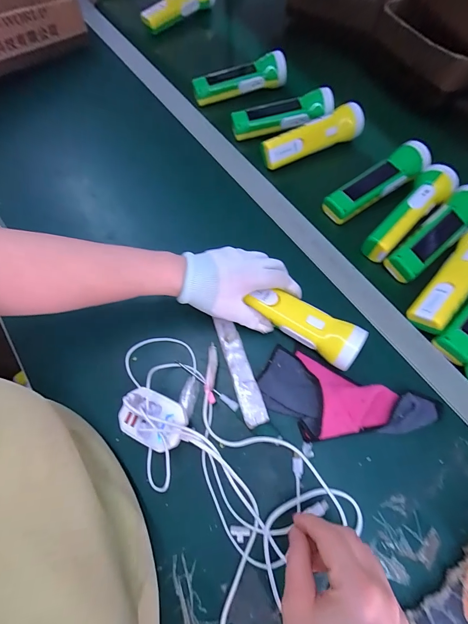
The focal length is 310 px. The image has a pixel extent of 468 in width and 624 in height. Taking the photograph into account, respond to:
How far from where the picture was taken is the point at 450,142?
0.558 m

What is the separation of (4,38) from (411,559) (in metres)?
0.936

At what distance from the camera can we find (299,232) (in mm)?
462

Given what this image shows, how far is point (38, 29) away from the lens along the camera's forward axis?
568mm

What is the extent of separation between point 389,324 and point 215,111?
51.0 cm

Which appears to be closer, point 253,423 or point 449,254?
point 253,423

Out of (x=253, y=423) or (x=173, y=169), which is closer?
(x=253, y=423)

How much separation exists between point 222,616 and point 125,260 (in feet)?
1.181

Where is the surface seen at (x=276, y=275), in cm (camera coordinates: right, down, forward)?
(5.1, -4.3, 36.4)

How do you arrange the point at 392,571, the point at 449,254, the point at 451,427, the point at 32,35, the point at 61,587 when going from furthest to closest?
the point at 32,35 > the point at 449,254 > the point at 451,427 > the point at 392,571 > the point at 61,587

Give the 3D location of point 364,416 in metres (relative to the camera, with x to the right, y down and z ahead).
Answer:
(0.146, 0.117, 0.345)

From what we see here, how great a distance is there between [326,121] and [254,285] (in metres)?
0.340

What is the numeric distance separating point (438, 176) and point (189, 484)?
0.529m

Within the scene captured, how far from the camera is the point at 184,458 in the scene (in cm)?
33.8

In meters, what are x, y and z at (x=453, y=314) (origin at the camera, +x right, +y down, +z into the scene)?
(0.268, 0.003, 0.377)

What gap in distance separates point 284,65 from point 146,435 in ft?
2.178

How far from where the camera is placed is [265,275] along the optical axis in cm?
35.9

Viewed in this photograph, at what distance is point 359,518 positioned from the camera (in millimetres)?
318

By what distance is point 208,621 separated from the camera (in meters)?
0.293

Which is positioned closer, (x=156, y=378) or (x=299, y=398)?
(x=299, y=398)

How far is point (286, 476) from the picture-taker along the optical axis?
344 mm

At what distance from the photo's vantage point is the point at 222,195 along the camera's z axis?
581 mm

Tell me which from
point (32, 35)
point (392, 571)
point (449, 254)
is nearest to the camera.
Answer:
point (392, 571)
